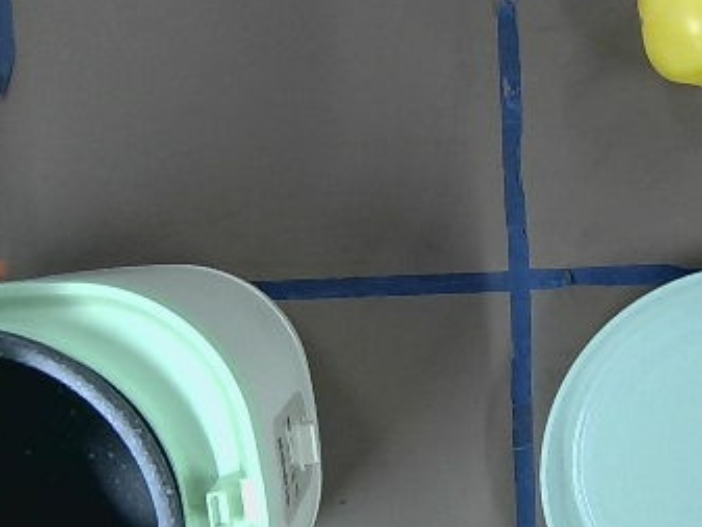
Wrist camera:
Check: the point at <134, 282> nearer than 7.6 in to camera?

no

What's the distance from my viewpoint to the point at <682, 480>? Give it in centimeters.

I'd estimate 46.1 cm.

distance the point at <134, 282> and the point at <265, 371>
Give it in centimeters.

About 5.9 cm, straight-line.

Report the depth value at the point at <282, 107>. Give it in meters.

Estimated at 0.486 m.

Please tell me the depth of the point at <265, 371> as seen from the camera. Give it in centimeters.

About 37.8 cm.

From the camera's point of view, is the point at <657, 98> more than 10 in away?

yes

